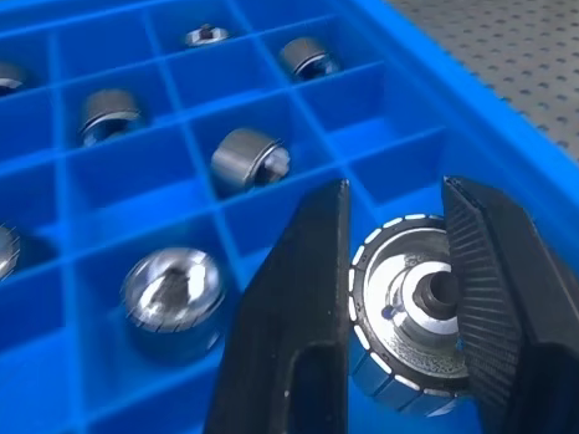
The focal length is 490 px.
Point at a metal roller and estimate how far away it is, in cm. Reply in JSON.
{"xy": [406, 356], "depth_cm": 9.0}
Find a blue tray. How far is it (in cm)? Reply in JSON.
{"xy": [36, 182], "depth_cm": 19.4}
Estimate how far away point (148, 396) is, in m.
0.132
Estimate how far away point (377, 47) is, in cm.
24.3
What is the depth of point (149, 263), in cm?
16.3
